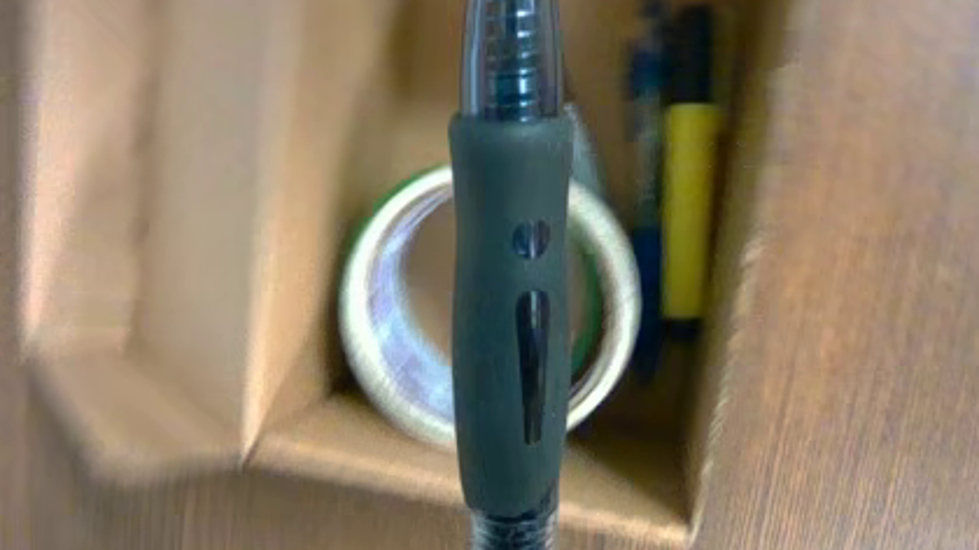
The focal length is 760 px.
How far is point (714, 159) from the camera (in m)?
0.270
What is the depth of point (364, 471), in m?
0.217
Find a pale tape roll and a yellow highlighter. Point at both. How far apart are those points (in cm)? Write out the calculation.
Pale tape roll: at (399, 369), depth ≈ 25.6 cm
Yellow highlighter: at (691, 127), depth ≈ 26.6 cm
Offset in the image plane ≈ 13.2 cm
Depth offset = 26.6 - 25.6 = 1.0 cm
Distance = sqrt(offset in the image plane^2 + depth offset^2) = sqrt(13.2^2 + 1.0^2) = 13.2 cm
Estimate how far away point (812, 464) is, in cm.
30.3
